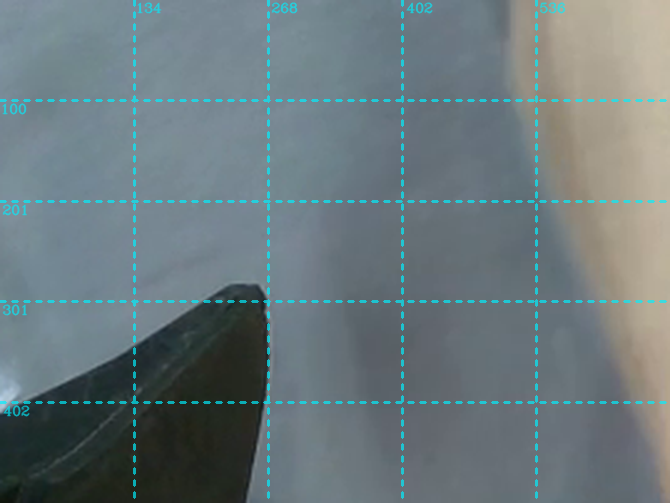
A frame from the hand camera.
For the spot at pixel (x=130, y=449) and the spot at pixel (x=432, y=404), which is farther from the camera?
spot at pixel (x=432, y=404)
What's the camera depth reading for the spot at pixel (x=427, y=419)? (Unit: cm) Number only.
24.0
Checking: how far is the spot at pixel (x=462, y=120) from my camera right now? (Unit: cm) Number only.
22.3
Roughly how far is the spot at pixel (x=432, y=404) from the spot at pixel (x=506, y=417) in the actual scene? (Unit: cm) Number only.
1.9
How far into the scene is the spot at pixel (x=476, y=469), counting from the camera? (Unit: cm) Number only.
24.2
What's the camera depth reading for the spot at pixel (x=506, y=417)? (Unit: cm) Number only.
23.9
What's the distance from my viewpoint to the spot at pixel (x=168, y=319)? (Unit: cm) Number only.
22.4
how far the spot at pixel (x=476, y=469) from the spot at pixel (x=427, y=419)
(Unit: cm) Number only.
1.8
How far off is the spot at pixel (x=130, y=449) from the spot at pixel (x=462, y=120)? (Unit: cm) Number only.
14.4
